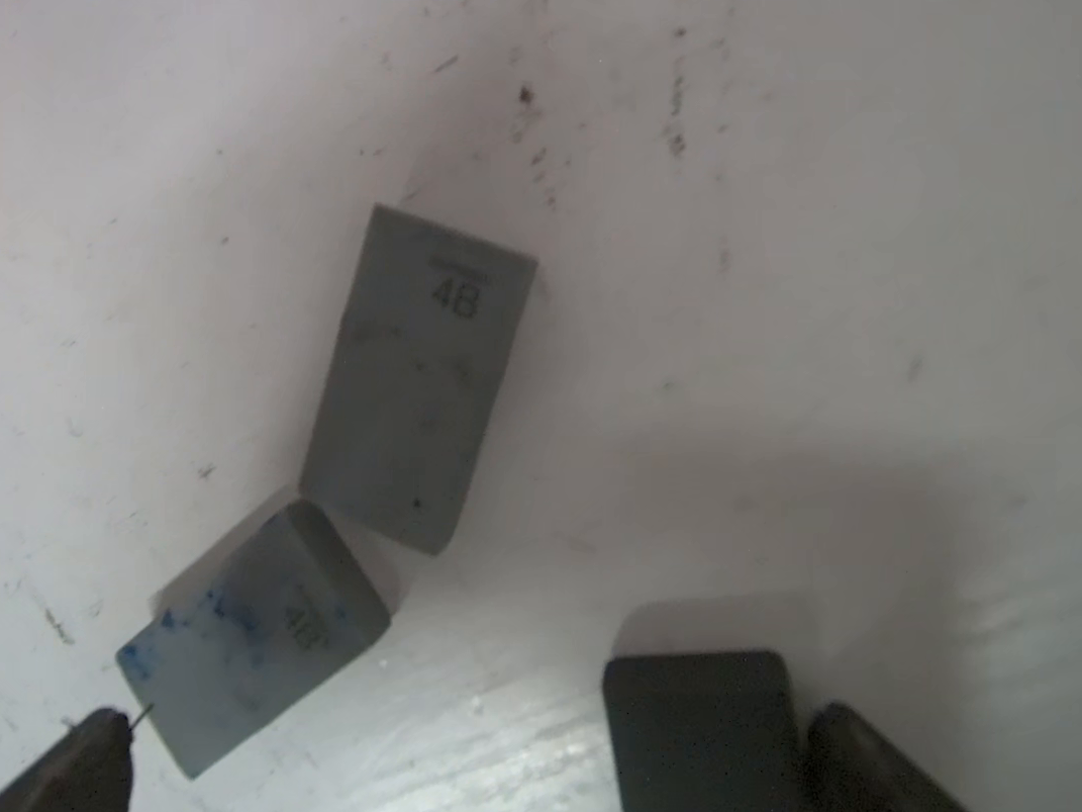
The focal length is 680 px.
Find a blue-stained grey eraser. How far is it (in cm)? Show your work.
Pixel: (227, 659)
Edges: (146, 714), (353, 556)
Size in pixels = √((353 - 146)² + (714 - 556)²) = 260 px
Physical size ≈ 4.7 cm
Distance = focal length × physical size / size in pixels = 680 × 4.7 / 260 = 12.3 cm
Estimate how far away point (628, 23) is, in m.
0.10
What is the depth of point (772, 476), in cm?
9.7
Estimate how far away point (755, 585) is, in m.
0.10
